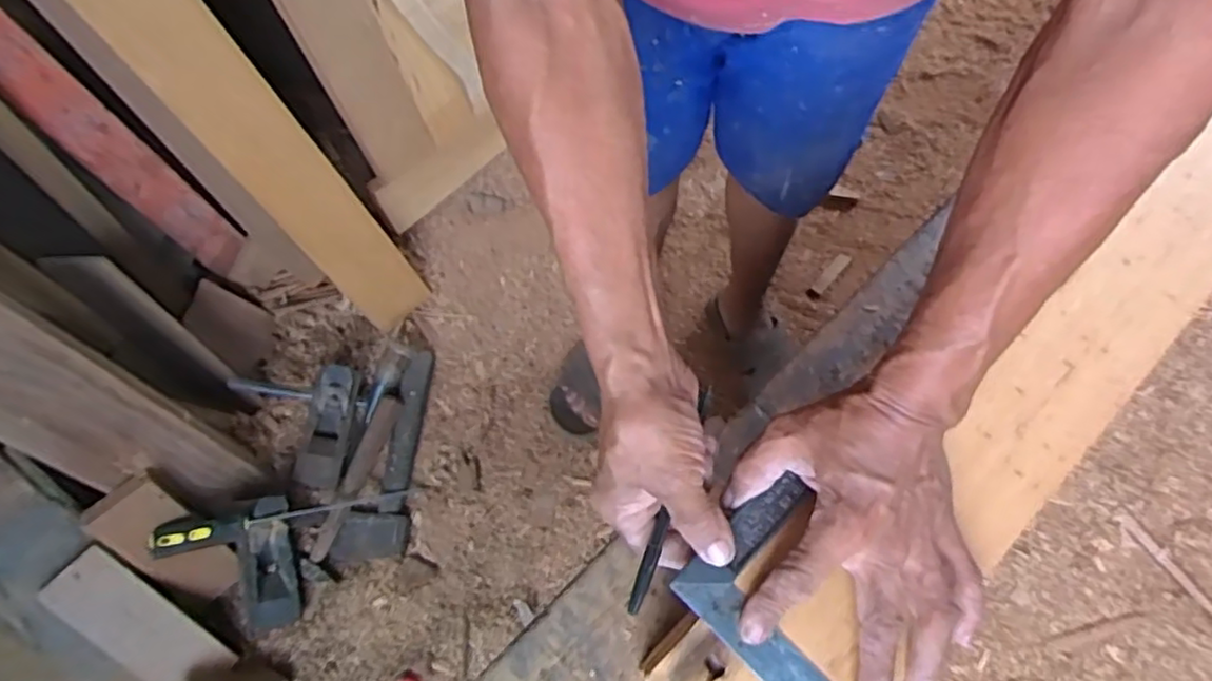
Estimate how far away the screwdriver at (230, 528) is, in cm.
99.1
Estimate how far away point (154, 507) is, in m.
0.894
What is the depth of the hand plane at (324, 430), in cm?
109.0
